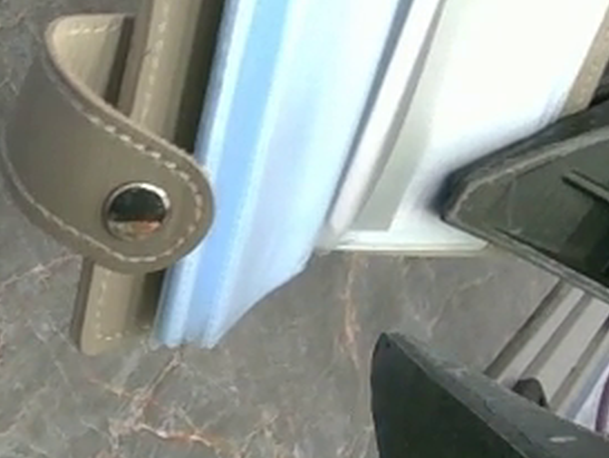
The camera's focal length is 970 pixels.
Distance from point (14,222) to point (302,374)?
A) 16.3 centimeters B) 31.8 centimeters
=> A
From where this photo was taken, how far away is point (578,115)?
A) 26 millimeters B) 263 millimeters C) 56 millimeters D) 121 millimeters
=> B
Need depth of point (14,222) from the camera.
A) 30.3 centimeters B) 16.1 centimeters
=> A
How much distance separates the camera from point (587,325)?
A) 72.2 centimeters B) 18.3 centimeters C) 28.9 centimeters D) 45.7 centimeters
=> A
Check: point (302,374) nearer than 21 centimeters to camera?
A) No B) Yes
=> A
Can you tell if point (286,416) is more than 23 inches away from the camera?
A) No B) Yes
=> A
